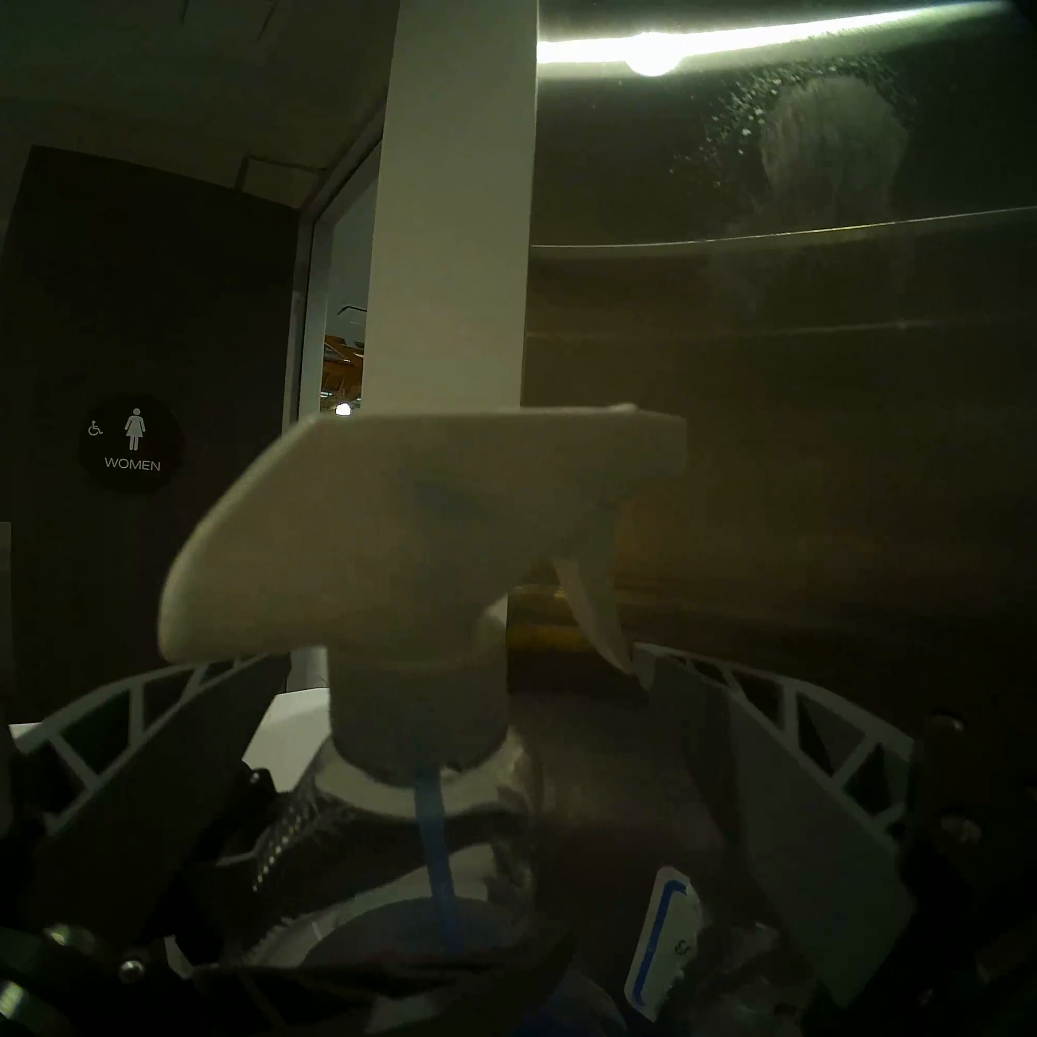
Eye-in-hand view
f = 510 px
> What does the round dark door sign seen at [130, 440] measure across in meters?
0.30
> Say the depth of the round dark door sign seen at [130, 440]. Answer in meters.
1.44
